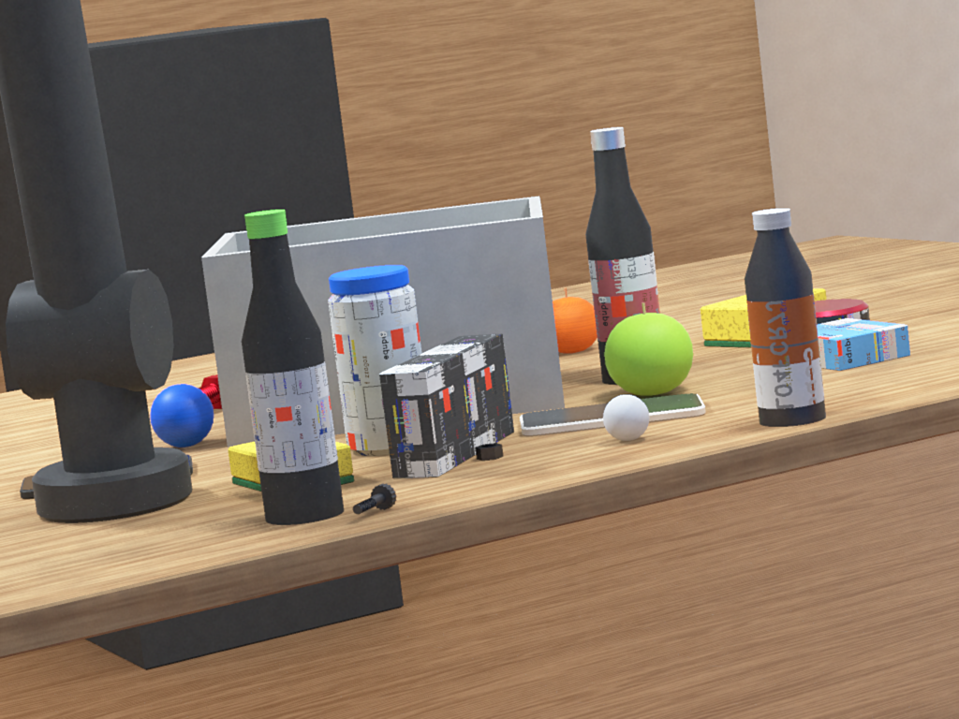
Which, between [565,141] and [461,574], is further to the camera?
[565,141]

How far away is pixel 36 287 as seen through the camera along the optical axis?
2.052 metres

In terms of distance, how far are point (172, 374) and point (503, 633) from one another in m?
1.510

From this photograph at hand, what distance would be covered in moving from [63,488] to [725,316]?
750mm

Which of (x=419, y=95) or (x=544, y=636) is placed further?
(x=419, y=95)

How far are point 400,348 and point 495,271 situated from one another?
0.514 ft

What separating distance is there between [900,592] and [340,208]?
110.9 centimetres

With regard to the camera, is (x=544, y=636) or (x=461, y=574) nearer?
(x=544, y=636)

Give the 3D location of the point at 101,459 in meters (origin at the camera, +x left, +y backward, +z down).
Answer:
(0.298, -2.057, 0.079)

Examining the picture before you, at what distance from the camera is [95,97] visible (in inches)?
80.04

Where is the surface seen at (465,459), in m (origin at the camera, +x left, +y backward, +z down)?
(0.011, -2.106, 0.081)

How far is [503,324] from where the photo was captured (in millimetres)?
2285

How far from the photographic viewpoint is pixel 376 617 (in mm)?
4401

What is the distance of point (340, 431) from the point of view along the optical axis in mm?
2301

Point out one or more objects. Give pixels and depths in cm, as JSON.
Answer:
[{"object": "phone", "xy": [596, 414], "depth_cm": 220.0}]

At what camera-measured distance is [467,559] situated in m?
4.747

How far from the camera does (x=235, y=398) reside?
7.537 feet

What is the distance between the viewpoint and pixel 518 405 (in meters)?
2.296
